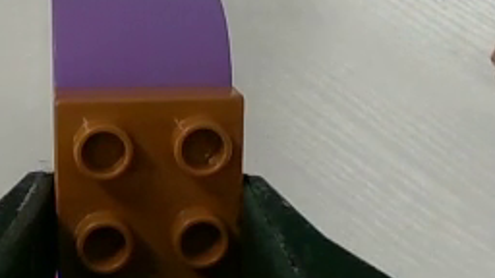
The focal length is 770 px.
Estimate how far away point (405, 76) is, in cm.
35.4
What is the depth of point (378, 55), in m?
0.363
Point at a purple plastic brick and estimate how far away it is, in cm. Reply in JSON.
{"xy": [118, 37], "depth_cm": 13.9}
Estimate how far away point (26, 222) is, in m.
0.115
